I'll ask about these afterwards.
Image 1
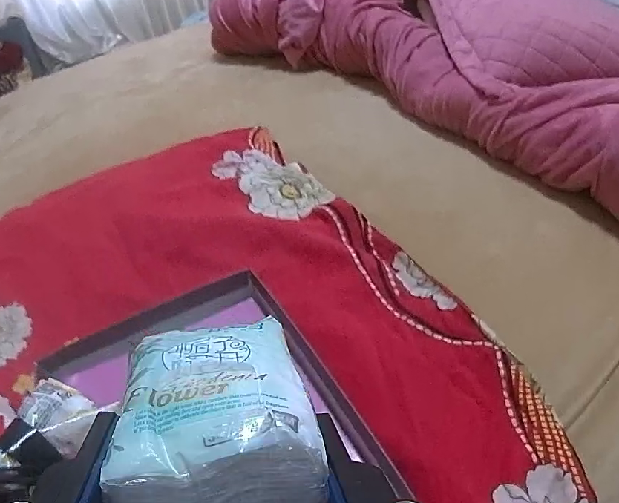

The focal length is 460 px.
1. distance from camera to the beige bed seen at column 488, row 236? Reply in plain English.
Maybe 19.0 in.
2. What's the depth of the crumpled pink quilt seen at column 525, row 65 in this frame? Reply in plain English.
About 23.0 in.
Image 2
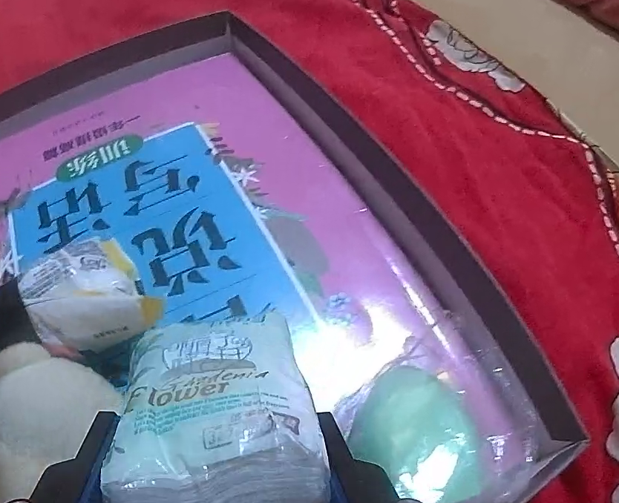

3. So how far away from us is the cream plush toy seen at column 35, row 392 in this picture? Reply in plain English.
Looks like 4.7 in.
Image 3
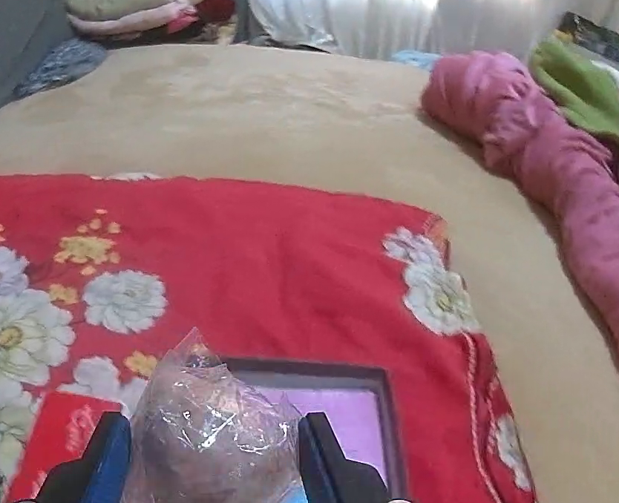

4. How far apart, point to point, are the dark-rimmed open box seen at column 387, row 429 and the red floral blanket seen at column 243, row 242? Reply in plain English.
Approximately 13.0 in.
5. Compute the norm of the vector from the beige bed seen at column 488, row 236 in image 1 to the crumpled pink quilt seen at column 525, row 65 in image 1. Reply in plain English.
It's about 11.9 in.
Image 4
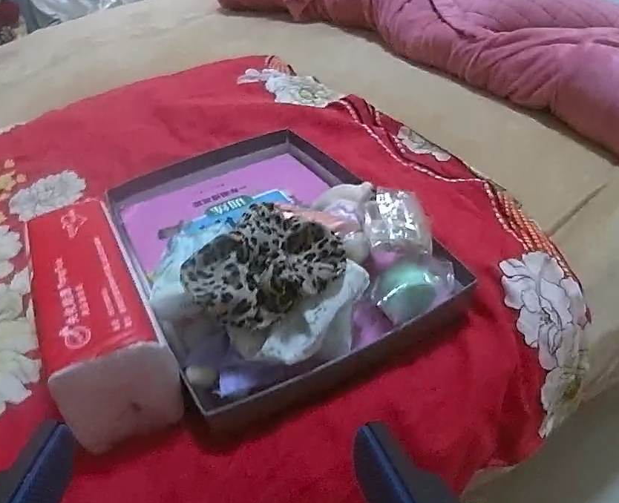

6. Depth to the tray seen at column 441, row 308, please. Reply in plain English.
That's 12.7 in.
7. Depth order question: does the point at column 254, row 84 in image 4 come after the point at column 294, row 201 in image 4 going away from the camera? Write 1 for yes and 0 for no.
1
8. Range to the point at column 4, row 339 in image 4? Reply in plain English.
About 13.5 in.
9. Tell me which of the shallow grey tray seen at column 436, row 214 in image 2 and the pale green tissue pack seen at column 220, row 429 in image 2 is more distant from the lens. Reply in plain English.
The shallow grey tray is the more distant one.
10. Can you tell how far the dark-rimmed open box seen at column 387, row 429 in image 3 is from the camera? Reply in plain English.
I'd estimate 16.1 in.
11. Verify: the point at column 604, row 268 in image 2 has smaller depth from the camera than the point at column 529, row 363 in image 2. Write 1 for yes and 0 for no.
0
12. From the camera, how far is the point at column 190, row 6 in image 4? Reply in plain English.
Estimated at 54.2 in.
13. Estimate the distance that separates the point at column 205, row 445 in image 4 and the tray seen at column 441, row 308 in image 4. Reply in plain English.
Straight line: 7.5 in.
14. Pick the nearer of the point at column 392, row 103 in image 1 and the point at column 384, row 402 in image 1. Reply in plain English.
The point at column 384, row 402 in image 1, it seems.
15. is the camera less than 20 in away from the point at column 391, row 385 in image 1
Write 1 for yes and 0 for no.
1
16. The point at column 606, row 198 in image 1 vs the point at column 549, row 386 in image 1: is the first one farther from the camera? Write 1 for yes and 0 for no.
1
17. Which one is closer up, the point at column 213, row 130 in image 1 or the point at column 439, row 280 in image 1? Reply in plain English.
The point at column 439, row 280 in image 1 sits closer.
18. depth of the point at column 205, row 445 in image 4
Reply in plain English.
Close to 10.6 in.
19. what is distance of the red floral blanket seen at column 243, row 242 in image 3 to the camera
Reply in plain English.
Looks like 24.7 in.
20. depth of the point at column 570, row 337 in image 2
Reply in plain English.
The depth is 6.6 in.
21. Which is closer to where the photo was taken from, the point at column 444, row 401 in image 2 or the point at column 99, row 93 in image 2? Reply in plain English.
Going with the point at column 444, row 401 in image 2.
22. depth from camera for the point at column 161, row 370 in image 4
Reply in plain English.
That's 10.0 in.
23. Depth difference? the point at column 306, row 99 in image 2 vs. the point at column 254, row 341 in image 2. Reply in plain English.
4.3 in farther.
